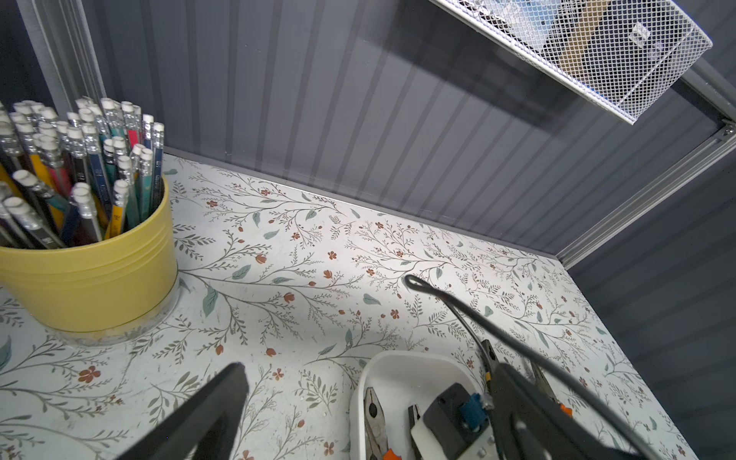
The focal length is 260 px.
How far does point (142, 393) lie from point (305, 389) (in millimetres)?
159

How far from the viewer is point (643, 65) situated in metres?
0.357

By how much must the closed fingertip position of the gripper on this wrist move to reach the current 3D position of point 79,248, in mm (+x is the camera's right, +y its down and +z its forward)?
(-189, -39, 73)

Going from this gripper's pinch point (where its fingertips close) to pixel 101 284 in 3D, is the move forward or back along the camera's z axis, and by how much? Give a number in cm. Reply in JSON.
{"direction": "forward", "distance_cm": 10.3}

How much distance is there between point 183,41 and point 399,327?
1.752 ft

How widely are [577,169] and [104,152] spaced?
32.22 inches

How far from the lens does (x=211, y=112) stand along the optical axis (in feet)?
1.534

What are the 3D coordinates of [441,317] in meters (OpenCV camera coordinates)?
(0.133, 0.148, 0.462)

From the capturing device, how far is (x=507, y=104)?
50.0cm

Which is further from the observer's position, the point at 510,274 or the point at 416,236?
the point at 510,274

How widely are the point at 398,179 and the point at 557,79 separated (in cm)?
31.8

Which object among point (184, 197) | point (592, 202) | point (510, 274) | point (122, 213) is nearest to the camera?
point (122, 213)

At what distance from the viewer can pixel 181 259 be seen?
35.1cm

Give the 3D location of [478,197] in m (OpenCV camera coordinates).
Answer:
(0.279, -0.076, 0.651)

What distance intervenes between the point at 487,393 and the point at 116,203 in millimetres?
492

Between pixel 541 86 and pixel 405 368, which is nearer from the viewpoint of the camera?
pixel 405 368

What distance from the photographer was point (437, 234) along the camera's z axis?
628 mm

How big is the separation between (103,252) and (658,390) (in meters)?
0.995

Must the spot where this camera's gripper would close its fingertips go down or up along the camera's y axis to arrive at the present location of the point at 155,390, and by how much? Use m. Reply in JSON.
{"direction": "down", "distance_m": 0.100}

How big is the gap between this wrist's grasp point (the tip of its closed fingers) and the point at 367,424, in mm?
224

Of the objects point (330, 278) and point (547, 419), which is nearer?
point (547, 419)

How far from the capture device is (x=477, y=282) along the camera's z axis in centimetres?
56.6

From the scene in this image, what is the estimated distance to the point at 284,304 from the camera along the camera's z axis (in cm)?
36.7

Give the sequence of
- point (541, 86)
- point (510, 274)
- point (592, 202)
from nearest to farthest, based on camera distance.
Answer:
point (541, 86), point (510, 274), point (592, 202)

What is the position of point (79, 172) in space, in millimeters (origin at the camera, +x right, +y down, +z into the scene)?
(-207, -38, 186)

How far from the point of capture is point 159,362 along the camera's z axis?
273 mm

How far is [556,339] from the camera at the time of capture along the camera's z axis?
0.544m
